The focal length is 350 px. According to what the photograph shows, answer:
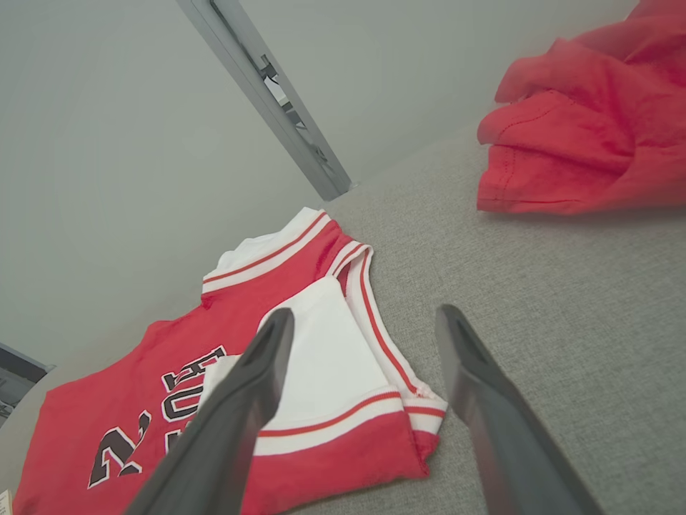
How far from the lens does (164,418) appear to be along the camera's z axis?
0.876 ft

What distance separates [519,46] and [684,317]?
521 mm

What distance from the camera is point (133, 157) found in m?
0.619

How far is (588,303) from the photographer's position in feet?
0.546

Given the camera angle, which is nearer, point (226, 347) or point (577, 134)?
point (577, 134)

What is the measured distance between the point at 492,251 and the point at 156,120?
594 millimetres

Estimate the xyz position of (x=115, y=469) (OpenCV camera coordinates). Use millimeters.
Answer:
(-172, 161, 267)

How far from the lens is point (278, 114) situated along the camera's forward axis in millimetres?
594

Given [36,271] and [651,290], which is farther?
[36,271]

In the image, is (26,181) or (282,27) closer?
(282,27)

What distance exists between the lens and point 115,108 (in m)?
0.572

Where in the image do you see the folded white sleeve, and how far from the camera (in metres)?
(325, 365), 0.217 metres

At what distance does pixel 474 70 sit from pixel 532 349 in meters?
0.513

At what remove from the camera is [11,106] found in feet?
1.815

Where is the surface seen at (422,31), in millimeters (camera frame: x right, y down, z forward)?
(118, -337, 508)

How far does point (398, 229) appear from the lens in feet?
0.939

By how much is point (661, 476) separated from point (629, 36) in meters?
0.234

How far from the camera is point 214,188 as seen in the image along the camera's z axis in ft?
2.177
